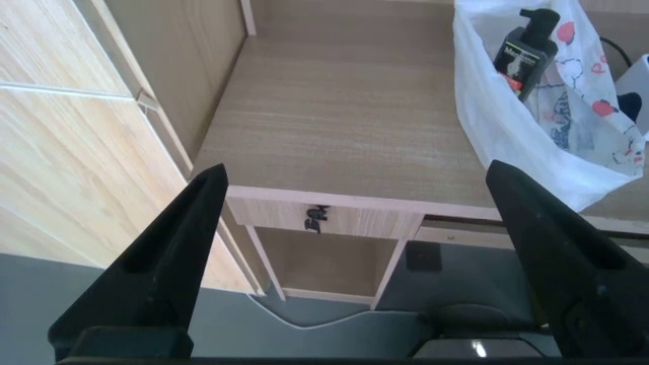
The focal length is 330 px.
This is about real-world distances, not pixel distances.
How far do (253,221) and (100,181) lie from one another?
0.25 meters

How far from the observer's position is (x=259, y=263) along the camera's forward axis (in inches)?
36.49

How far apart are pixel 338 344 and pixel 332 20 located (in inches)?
34.04

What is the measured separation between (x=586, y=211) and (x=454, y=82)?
26.9cm

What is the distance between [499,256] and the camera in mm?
1161

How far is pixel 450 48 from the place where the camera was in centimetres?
60.5

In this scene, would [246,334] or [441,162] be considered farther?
[246,334]

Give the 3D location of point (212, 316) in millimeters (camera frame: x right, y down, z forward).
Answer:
(-346, 393, 1047)

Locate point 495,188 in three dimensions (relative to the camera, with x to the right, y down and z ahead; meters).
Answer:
(0.064, -0.001, 0.125)

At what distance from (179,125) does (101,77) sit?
110 millimetres

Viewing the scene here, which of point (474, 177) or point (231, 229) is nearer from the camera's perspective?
point (474, 177)

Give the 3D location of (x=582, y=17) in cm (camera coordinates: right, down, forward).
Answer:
(36.6, -24.5, 47.1)

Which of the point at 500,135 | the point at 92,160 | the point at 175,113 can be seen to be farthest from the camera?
the point at 92,160

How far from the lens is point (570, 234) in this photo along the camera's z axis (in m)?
0.09

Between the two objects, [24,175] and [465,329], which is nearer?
[24,175]

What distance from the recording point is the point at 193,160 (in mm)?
491

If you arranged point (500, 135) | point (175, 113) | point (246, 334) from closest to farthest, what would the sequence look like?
1. point (500, 135)
2. point (175, 113)
3. point (246, 334)

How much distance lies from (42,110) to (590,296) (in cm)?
53.5

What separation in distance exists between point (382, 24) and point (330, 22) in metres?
0.10

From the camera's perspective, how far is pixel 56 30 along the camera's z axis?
307 mm

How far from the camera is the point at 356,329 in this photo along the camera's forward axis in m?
1.03

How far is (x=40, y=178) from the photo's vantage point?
1.836 feet

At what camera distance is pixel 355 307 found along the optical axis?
1059 mm
